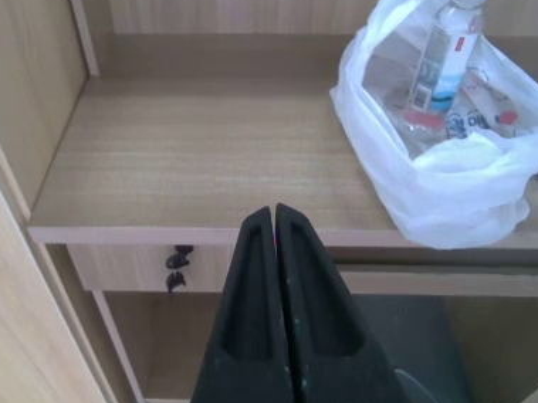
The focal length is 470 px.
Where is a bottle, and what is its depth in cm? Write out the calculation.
Position in the image: (459, 16)
Endpoints: (424, 50), (466, 64)
Size in pixels = √((466 - 424)² + (64 - 50)²) = 44 px
Real size ≈ 4.7 cm
Depth = focal length · real size / size in pixels = 470 · 4.7 / 44 = 50.2 cm
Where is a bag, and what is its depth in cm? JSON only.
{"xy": [449, 189], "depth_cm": 41.7}
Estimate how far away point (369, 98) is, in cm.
46.6
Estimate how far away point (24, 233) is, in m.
0.488
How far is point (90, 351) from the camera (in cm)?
67.2
